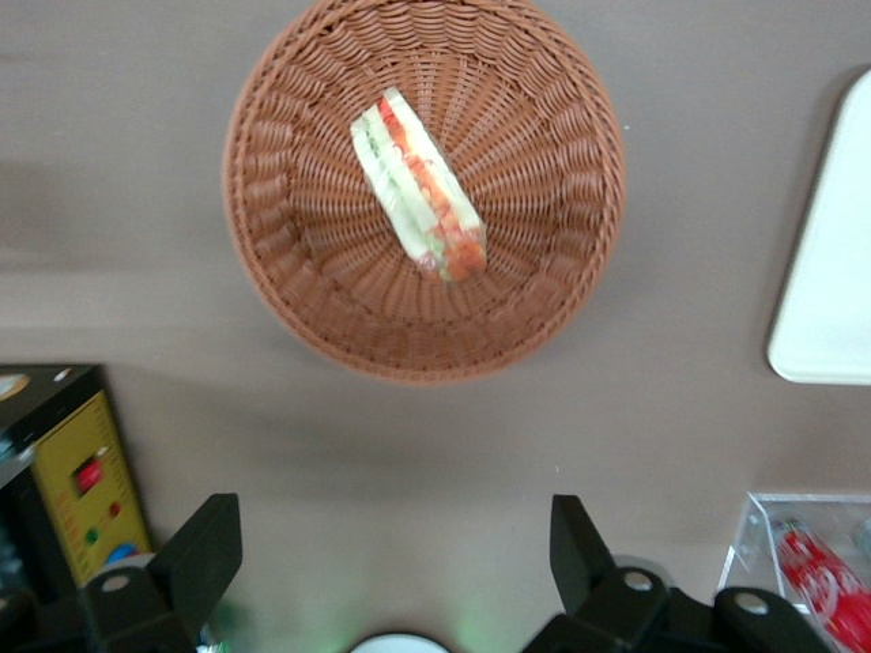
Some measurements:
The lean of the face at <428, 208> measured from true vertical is 46 degrees.
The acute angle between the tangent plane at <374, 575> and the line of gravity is 90 degrees.
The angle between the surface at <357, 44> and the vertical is 40 degrees.
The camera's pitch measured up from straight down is 22 degrees.
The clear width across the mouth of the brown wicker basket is 27.1 centimetres.
